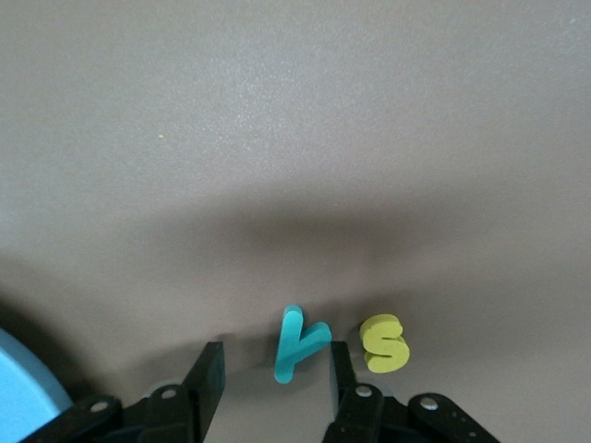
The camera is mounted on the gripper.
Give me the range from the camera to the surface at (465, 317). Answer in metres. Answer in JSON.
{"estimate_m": 0.165}

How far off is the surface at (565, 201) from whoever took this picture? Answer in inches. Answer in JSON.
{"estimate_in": 6.2}

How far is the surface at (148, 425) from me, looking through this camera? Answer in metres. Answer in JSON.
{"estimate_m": 0.093}

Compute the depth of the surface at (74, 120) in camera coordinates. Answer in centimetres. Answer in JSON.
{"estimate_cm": 14.9}

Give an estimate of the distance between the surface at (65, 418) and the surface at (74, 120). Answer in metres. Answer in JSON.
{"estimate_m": 0.113}

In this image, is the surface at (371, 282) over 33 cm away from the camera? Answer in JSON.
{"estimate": false}

